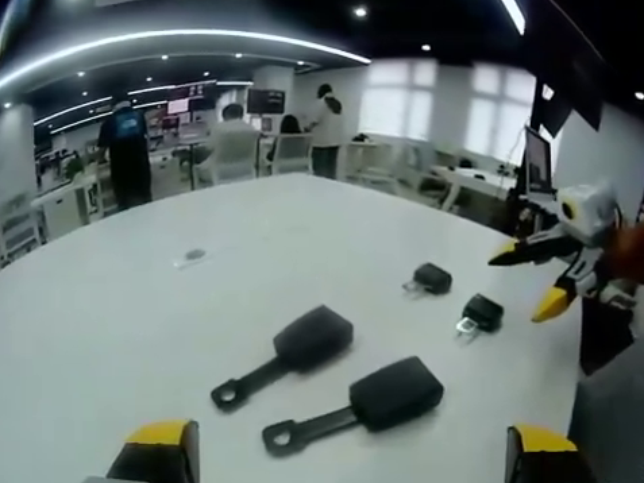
real distance pixel <122, 140> to pixel <212, 476>: 2355 millimeters.
depth of pixel <254, 82>: 5602 millimeters.
pixel <212, 476> distance from lens: 148 millimeters.
